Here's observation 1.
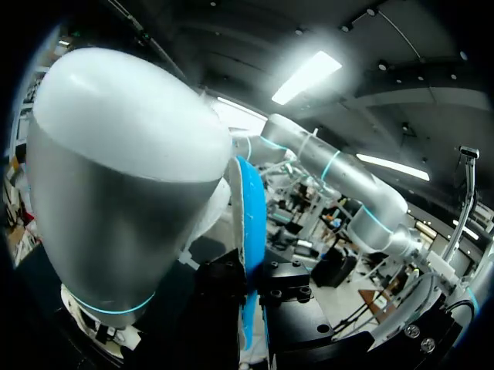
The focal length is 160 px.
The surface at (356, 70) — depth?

About 1.45 m.

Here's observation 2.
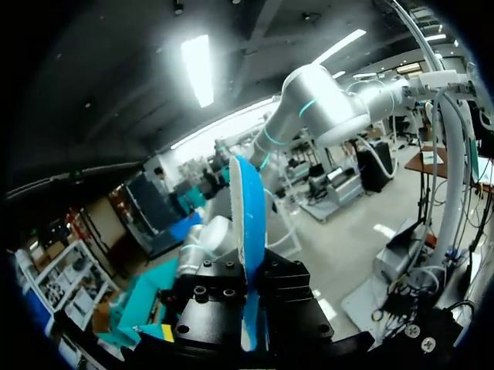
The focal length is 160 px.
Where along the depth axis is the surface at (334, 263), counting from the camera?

About 1.17 m.

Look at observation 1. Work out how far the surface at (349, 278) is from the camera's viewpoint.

About 2.33 m.

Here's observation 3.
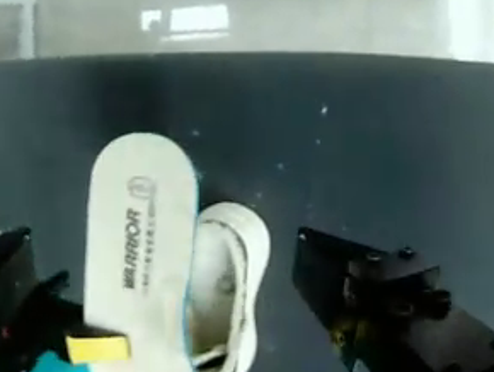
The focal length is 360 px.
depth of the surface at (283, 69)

About 0.29 m.

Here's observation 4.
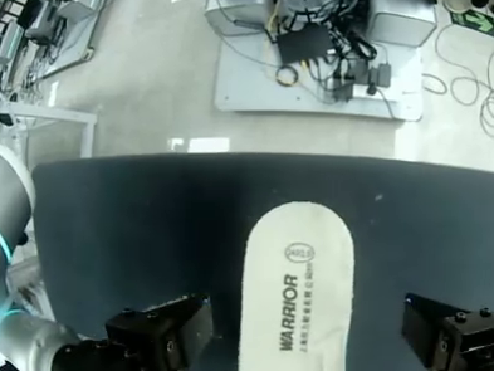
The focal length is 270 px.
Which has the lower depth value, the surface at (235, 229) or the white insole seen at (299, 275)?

The white insole seen at (299, 275).

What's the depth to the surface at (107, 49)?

About 1.30 m.

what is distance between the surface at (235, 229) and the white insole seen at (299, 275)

About 0.18 m.

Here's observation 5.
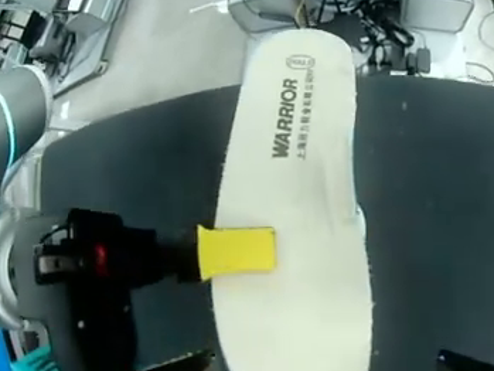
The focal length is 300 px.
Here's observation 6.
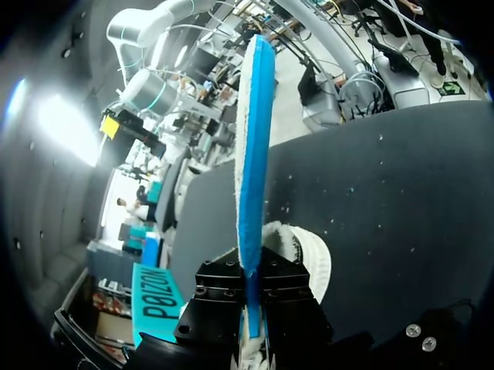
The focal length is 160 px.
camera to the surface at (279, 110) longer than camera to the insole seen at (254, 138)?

Yes.

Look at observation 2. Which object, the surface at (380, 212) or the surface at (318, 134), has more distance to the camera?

The surface at (380, 212).

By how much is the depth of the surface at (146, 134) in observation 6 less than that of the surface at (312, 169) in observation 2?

2.01 m.

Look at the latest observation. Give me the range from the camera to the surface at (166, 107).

About 0.41 m.

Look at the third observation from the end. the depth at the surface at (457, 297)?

About 0.24 m.

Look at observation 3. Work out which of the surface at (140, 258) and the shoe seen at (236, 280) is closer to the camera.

The surface at (140, 258).

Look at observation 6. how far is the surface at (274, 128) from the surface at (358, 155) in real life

About 1.66 m.

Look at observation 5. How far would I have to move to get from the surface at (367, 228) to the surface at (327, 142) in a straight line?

About 0.17 m.

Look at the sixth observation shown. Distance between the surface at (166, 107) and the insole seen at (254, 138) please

About 0.50 m.

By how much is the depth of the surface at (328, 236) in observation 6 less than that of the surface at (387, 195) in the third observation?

0.16 m.

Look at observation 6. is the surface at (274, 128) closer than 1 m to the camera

No.

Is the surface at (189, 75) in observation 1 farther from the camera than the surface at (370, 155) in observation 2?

Yes.

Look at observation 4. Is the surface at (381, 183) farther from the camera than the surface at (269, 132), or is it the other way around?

The surface at (269, 132).

